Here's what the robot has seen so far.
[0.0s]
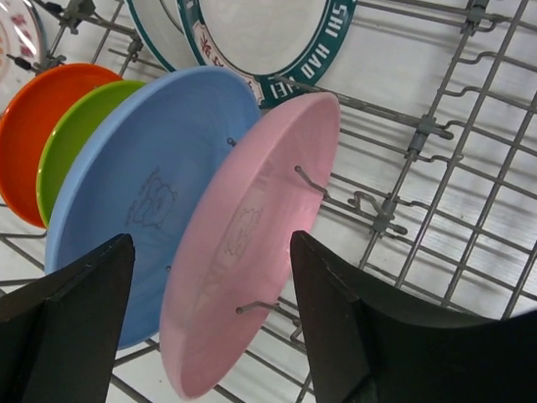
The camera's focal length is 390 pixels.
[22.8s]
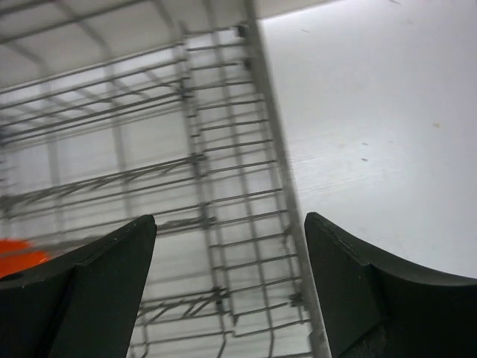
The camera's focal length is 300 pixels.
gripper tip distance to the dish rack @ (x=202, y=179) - 0.292 meters
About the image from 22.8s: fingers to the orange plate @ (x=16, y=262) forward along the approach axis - 0.082 meters
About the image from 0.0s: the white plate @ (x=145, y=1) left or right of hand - left
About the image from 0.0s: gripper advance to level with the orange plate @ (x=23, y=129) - 0.143 meters
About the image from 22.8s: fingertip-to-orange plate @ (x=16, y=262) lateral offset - left 0.285 meters
